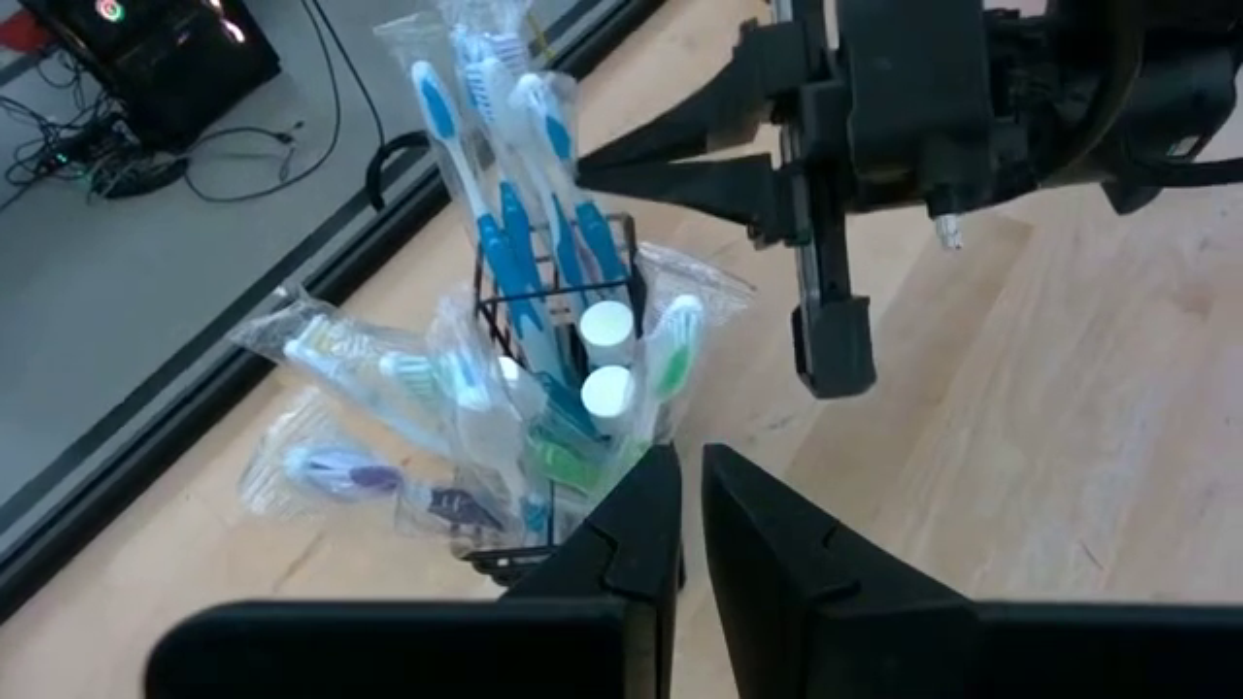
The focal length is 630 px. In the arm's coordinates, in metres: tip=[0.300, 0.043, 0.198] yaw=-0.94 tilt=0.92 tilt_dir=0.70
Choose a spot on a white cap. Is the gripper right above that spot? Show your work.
White cap: at (606, 323)
Where the gripper would land: (695, 645)
Error right in the image ≈ -0.029 m
Error up in the image ≈ 0.108 m
Image right, in the arm's axes = (cos(yaw), sin(yaw)) = (cos(-0.94), sin(-0.94)) = (0.590, -0.808)
Image up, in the arm's axes = (-sin(yaw), cos(yaw)) = (0.808, 0.590)
Move = error right * image right + error up * image up = -0.029 * (0.590, -0.808) + 0.108 * (0.808, 0.590) = (0.070, 0.087) m
Target = tip + move = (0.300, 0.043) + (0.070, 0.087) = (0.370, 0.130) m
Length of the move = sqrt(0.070^2 + 0.087^2) = 0.112 m
Lined up (within 0.02 m)? 0.112 >= 0.02, so no
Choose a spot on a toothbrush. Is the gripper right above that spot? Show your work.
Toothbrush: at (533, 323)
Where the gripper would land: (695, 645)
Error right in the image ≈ -0.063 m
Error up in the image ≈ 0.119 m
Image right, in the arm's axes = (cos(yaw), sin(yaw)) = (cos(-0.94), sin(-0.94)) = (0.590, -0.808)
Image up, in the arm's axes = (-sin(yaw), cos(yaw)) = (0.808, 0.590)
Move = error right * image right + error up * image up = -0.063 * (0.590, -0.808) + 0.119 * (0.808, 0.590) = (0.059, 0.121) m
Target = tip + move = (0.300, 0.043) + (0.059, 0.121) = (0.359, 0.164) m
Length of the move = sqrt(0.059^2 + 0.121^2) = 0.135 m
Lined up (within 0.02 m)? 0.135 >= 0.02, so no
